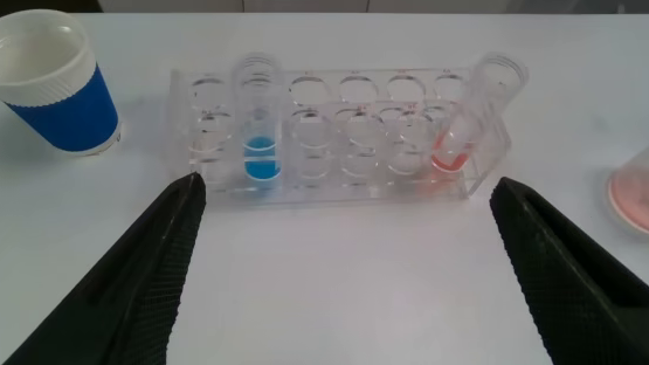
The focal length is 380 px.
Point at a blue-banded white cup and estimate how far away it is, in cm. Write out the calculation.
Location: (27, 55)
Opposite edges: (20, 116), (87, 35)
Apparent size = sqrt((87 - 20)^2 + (116 - 35)^2) = 105 px
Physical size ≈ 7.5 cm
Distance from the camera = focal length * physical size / apparent size = 380 * 7.5 / 105 = 27.1 cm
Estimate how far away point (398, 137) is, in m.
0.271
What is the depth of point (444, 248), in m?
0.297
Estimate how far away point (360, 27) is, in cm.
41.6
